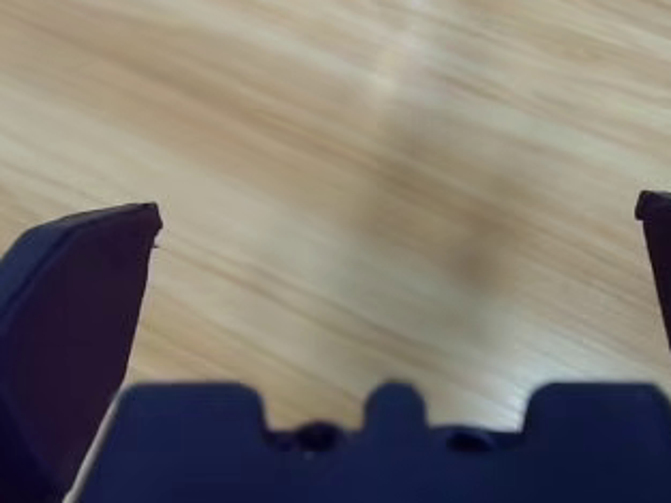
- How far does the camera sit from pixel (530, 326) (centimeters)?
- Roughly 31.3 cm from the viewpoint.
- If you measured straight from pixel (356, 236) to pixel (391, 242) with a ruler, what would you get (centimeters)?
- Just about 1.9 cm.
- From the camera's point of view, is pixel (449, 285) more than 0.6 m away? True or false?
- False
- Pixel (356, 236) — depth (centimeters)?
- Its depth is about 33.8 cm.
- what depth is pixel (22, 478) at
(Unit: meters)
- Somewhere near 0.086 m.
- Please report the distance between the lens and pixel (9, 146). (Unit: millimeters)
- Estimated at 386 mm.
